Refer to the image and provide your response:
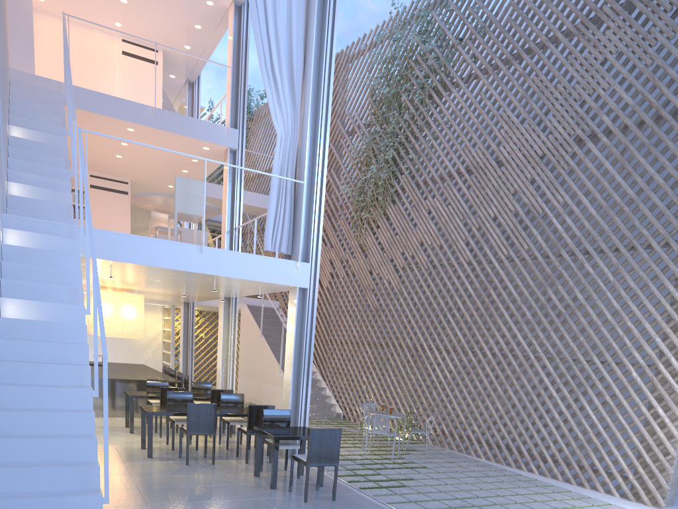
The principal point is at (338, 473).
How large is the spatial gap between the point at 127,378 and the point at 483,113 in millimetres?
3964

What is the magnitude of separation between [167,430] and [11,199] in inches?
68.1

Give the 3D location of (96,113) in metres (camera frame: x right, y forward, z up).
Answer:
(-2.02, 4.54, 3.00)

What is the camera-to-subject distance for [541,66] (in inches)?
164

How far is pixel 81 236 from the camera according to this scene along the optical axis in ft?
9.98

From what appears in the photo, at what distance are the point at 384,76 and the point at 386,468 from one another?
464 cm

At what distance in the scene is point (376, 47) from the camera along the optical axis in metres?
5.75

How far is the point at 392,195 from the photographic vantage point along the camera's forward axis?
568 centimetres

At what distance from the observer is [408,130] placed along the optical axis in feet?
17.5

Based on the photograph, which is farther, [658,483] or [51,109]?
[51,109]

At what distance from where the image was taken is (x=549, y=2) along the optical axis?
4.02 metres

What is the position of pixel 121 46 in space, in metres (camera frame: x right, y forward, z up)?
(-2.23, 5.59, 4.38)

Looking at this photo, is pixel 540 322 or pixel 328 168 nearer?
pixel 540 322

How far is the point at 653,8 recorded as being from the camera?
344 centimetres

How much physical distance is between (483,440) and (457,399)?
7.13ft

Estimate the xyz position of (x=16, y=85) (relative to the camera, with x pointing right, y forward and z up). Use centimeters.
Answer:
(-246, 415, 296)

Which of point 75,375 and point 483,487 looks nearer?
point 75,375

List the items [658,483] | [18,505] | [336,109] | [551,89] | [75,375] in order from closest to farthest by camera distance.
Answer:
[18,505]
[75,375]
[658,483]
[551,89]
[336,109]

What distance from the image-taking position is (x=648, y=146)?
11.5 ft

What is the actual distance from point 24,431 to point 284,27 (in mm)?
3093

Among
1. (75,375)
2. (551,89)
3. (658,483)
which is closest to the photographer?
(75,375)

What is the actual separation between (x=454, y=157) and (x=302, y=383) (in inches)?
106

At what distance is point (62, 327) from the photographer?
8.55ft
